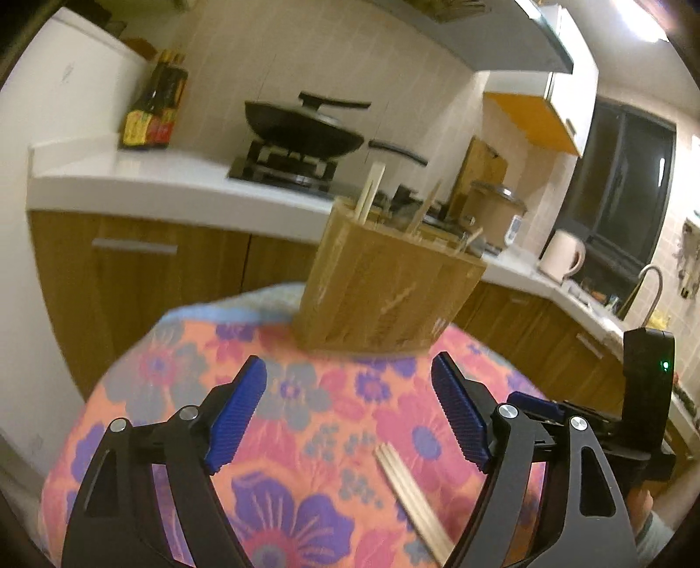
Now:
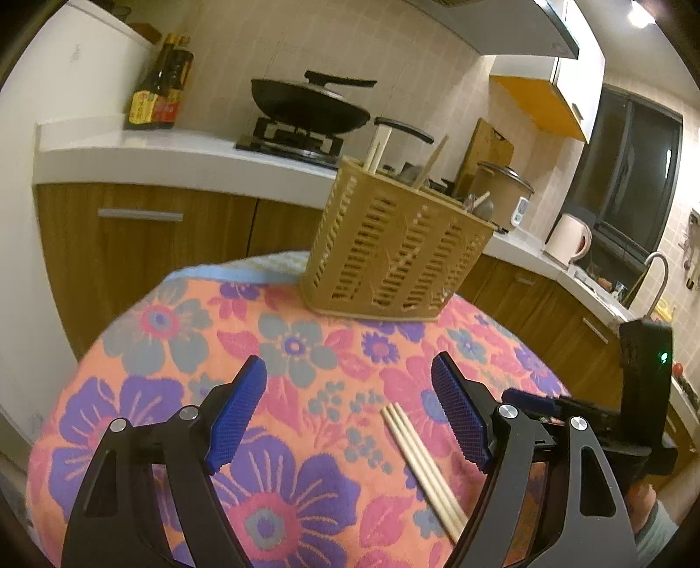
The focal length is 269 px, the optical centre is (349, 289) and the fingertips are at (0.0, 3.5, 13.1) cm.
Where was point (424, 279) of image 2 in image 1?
[417, 315]
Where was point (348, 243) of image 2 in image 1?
[341, 285]
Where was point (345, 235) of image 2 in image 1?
[338, 278]
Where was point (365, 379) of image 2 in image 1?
[359, 419]
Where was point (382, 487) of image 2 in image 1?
[374, 522]
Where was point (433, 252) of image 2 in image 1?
[425, 291]
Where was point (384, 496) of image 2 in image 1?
[376, 529]
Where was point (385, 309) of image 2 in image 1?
[378, 347]
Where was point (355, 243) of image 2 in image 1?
[348, 287]
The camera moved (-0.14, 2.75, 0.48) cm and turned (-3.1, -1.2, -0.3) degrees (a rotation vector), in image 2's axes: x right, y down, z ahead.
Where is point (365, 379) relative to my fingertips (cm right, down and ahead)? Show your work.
Match in image 1: (359, 419)
Lens distortion: too large to triangulate
Depth by eye ≈ 21.8 cm
Right of the camera ≈ 1.4 cm
Down from the camera ≈ 7.5 cm
From the fingertips = (right, down, depth) - fingertips = (1.4, 7.5, 21.8) - (0.0, 3.5, 13.1) = (1.4, 4.0, 8.7) cm
If I closed now, would that point be between the fingertips? no
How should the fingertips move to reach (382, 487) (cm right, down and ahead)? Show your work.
Match in image 1: (374, 522)
Lens distortion: too large to triangulate
Depth by eye ≈ 13.8 cm
Right of the camera ≈ 2.1 cm
Down from the camera ≈ 12.7 cm
From the fingertips = (right, down, depth) - fingertips = (2.1, 12.7, 13.8) - (0.0, 3.5, 13.1) = (2.1, 9.2, 0.7) cm
If I closed now, would that point be between the fingertips? no
